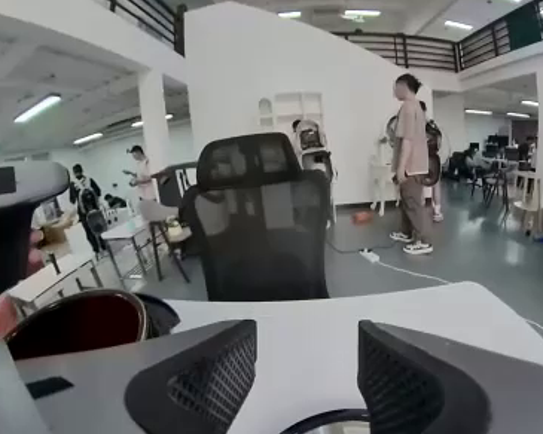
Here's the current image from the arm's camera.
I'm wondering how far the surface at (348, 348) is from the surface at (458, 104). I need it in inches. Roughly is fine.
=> The real-world distance between the surface at (458, 104) and the surface at (348, 348) is approximately 262 in.
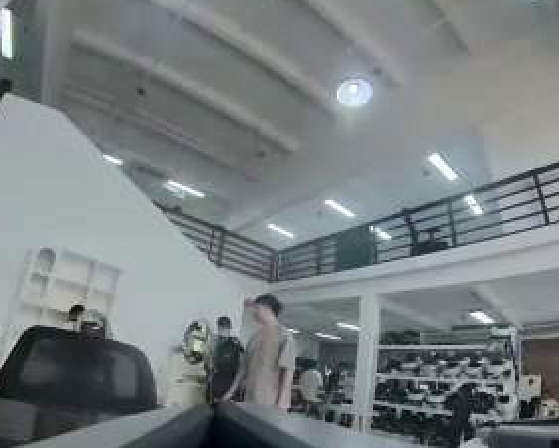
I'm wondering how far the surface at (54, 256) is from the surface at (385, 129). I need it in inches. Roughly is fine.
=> The real-world distance between the surface at (385, 129) and the surface at (54, 256) is approximately 237 in.
